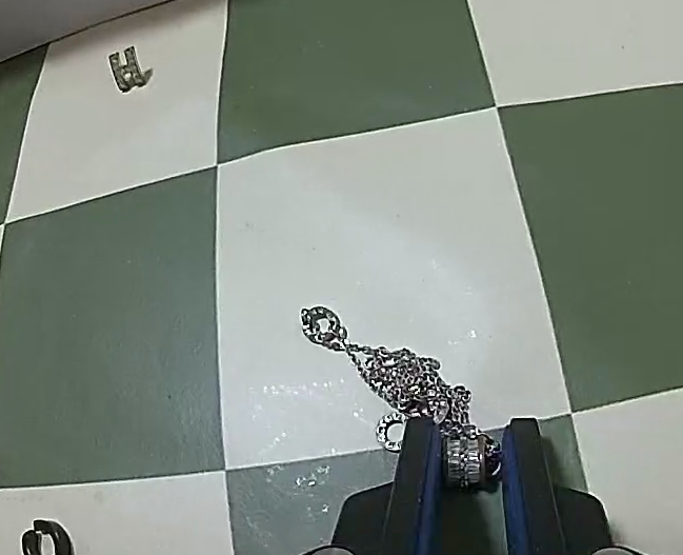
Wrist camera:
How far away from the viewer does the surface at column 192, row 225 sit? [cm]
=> It's roughly 16.7 centimeters from the lens.
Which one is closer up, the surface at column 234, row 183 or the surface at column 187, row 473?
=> The nearer one is the surface at column 187, row 473.
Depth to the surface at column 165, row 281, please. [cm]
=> Somewhere near 16.2 centimeters.
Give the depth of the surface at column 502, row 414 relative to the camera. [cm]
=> Depth: 12.9 centimeters.
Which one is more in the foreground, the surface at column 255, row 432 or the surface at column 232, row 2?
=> The nearer one is the surface at column 255, row 432.
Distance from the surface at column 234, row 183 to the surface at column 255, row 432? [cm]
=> Approximately 6.5 centimeters.
